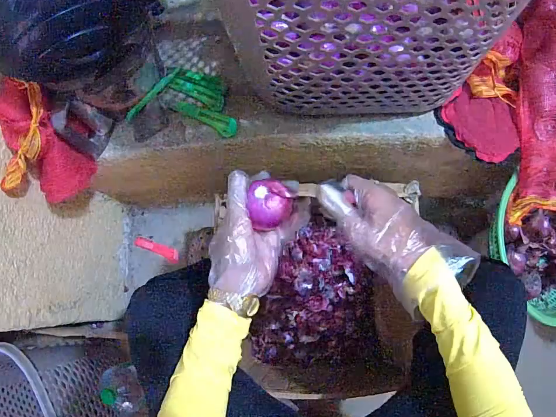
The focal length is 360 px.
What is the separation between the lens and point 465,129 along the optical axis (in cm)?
54.9

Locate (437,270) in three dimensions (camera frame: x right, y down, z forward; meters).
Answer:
(0.155, 0.057, 0.323)

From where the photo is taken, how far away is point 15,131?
1.543ft

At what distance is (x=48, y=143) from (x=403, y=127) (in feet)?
1.93

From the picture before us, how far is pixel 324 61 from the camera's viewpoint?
42.0 cm

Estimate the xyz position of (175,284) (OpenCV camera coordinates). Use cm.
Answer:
(-19.8, 14.2, 66.2)

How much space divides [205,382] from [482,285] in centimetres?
33.8

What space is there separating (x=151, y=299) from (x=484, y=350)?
58.4 centimetres

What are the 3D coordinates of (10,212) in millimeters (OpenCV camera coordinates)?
(-468, -12, 508)

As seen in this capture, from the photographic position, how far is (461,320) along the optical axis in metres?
0.31

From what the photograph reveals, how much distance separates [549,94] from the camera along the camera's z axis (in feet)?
1.61

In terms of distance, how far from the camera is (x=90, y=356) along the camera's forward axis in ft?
2.23

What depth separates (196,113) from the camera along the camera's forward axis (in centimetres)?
61.0

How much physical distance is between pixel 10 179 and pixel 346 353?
77.8 cm

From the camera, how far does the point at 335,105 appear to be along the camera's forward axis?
529 millimetres

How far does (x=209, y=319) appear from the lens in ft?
1.19
